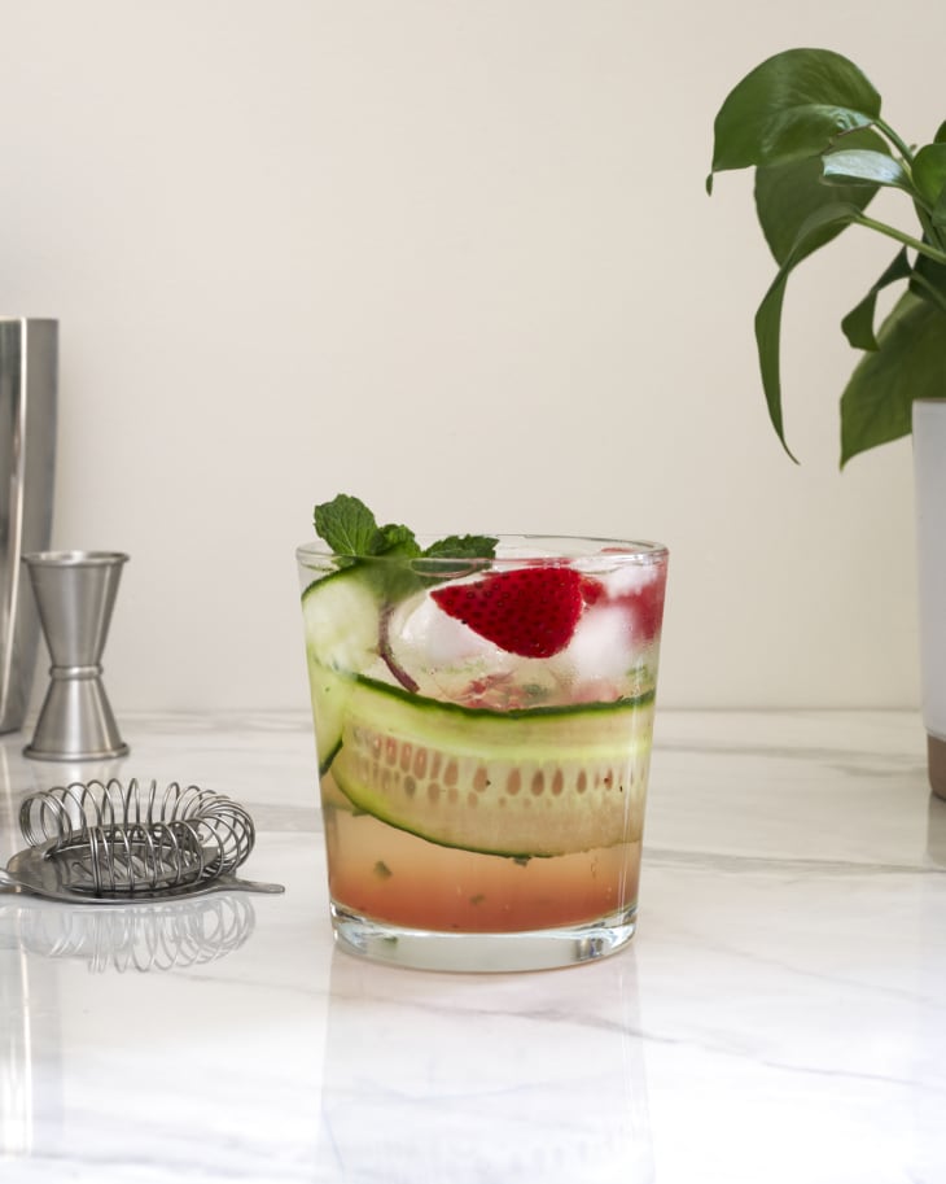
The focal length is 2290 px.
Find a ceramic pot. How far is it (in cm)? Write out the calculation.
Pixel: (933, 577)
Edges: (929, 402), (941, 795)
Size in the image = sqrt((941 - 929)^2 + (795 - 402)^2) = 393 px
Actual size ≈ 12.2 cm
Distance = focal length * actual size / size in the image = 2290 * 12.2 / 393 = 71.1 cm
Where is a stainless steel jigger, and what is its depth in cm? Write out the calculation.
Pixel: (75, 652)
Edges: (75, 551), (75, 759)
Size in the image = 759 - 551 = 208 px
Actual size ≈ 7.4 cm
Distance = focal length * actual size / size in the image = 2290 * 7.4 / 208 = 81.5 cm
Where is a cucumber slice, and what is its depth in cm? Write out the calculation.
Pixel: (498, 772)
Edges: (334, 756), (646, 785)
Size in the image = sqrt((646 - 334)^2 + (785 - 756)^2) = 313 px
Actual size ≈ 7.3 cm
Distance = focal length * actual size / size in the image = 2290 * 7.3 / 313 = 53.4 cm
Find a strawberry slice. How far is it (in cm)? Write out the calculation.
Pixel: (519, 608)
Edges: (436, 602), (581, 611)
Size in the image = sqrt((581 - 436)^2 + (611 - 602)^2) = 145 px
Actual size ≈ 3.4 cm
Distance = focal length * actual size / size in the image = 2290 * 3.4 / 145 = 53.7 cm
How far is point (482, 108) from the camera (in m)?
0.89
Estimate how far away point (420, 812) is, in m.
0.54
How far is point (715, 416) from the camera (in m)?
0.91
